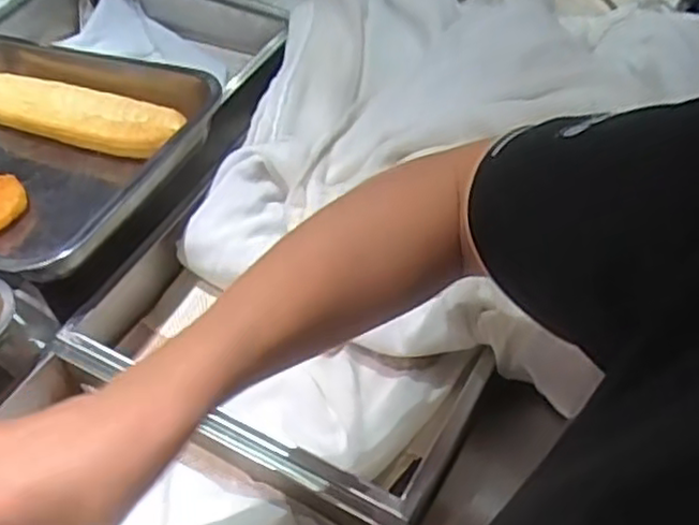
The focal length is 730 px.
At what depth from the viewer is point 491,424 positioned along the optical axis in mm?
575

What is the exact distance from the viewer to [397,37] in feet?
2.628

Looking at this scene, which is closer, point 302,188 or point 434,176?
point 434,176

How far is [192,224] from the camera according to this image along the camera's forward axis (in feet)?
2.097

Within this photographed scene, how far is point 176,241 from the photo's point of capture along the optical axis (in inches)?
25.25

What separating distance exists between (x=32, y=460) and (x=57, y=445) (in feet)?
0.040

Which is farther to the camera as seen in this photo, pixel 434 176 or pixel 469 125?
pixel 469 125

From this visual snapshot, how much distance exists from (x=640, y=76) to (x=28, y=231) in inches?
22.32

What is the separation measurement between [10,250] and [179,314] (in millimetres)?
153

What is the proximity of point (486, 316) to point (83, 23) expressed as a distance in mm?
649

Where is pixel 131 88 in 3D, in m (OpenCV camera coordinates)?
(-0.205, -0.155, 0.689)

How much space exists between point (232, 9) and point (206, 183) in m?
0.292

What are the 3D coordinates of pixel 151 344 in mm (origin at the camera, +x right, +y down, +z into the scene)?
(-173, 72, 613)

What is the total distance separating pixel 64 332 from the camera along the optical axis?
537mm

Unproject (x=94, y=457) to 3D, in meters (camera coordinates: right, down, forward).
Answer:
(-0.110, 0.084, 0.294)

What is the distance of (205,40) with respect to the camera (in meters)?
0.917

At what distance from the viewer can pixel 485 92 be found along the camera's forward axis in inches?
25.49

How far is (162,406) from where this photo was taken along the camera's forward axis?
311 millimetres

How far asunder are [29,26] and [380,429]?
621 millimetres

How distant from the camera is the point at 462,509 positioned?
1.820 feet
